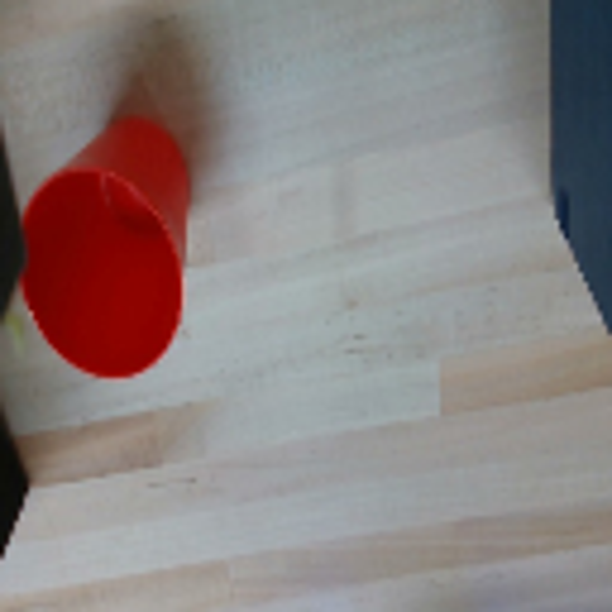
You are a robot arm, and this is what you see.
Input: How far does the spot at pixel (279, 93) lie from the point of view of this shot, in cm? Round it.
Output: 33 centimeters
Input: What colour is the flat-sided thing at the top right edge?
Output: It is dark blue.
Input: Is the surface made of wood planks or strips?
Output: Yes, it looks like it is made of wood strips.
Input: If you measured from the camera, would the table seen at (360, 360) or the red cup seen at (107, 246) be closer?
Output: the red cup
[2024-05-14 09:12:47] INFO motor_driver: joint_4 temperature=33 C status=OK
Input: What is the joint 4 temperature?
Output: 33 °C
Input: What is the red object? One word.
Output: Cup
